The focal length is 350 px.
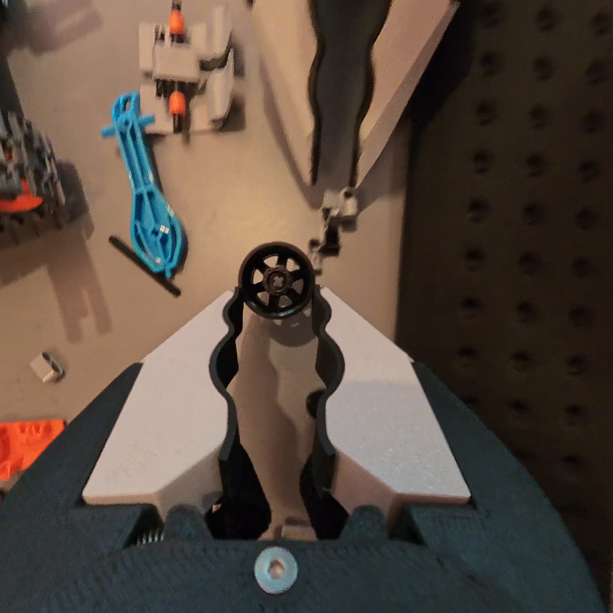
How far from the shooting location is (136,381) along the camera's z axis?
83mm

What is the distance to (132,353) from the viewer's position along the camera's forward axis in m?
0.178

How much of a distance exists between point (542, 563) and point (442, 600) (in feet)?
0.065

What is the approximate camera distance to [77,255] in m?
0.182

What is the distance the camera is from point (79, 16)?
0.624 feet

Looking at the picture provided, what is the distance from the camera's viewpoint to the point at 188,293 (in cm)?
18.1

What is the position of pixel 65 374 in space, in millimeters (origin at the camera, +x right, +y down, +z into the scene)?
(-132, 38, 177)

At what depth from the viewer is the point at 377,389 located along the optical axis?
8.5cm

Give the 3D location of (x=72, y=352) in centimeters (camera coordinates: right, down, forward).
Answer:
(-12.8, 2.6, 17.8)

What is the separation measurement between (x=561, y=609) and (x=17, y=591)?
0.253 feet

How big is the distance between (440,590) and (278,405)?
137 millimetres

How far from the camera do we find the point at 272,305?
0.144 meters

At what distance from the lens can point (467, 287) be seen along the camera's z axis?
0.163m

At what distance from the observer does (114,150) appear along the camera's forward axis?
18.6cm

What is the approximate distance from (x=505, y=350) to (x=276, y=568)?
146 mm

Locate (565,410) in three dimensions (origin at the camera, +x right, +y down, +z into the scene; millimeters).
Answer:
(112, 47, 160)

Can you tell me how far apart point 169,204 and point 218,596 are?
179 millimetres

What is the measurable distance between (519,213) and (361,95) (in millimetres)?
97
